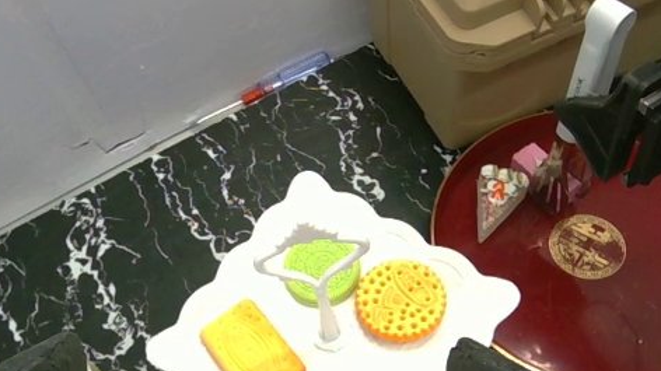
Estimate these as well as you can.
If a tool must reach the yellow rectangular biscuit from the side not facing the orange round tart, is that left or right, from the camera's view?
Left

Suppose the image is a map with north at the bottom. Is the orange round tart north of the yellow rectangular biscuit?
No

To move the yellow rectangular biscuit onto the spot of the orange round tart by the shortest path, which way does it go in the image, left or right?
Right

With pixel rows counted downward from the top edge, which has the smaller row number, the orange round tart or the yellow rectangular biscuit?
The orange round tart

